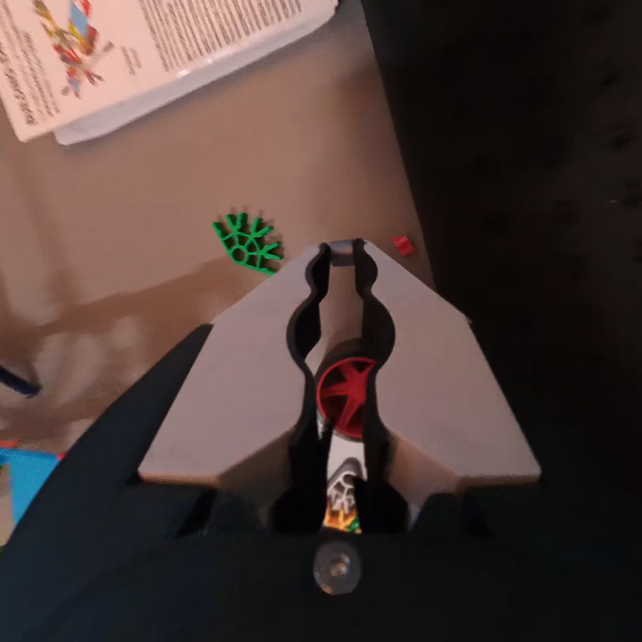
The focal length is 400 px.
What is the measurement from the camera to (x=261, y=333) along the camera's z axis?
0.093 meters

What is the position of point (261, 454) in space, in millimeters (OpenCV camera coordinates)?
(-9, 22, 69)

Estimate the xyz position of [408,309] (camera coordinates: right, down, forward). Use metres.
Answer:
(0.022, -0.003, 0.098)

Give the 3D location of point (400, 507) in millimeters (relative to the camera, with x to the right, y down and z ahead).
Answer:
(38, 85, 191)

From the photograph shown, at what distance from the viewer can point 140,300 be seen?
8.15 inches

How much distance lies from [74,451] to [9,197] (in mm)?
196

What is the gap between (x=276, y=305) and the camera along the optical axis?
0.333 feet

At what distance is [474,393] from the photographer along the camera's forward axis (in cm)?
7.7

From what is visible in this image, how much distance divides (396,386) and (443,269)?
0.092 m

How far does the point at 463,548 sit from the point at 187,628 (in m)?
0.033

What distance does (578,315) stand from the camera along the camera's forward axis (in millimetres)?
148

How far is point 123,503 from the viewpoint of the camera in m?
0.064

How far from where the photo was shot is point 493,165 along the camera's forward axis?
14.0cm

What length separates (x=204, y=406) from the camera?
77 mm

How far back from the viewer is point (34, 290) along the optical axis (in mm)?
218

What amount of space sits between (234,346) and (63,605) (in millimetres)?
48
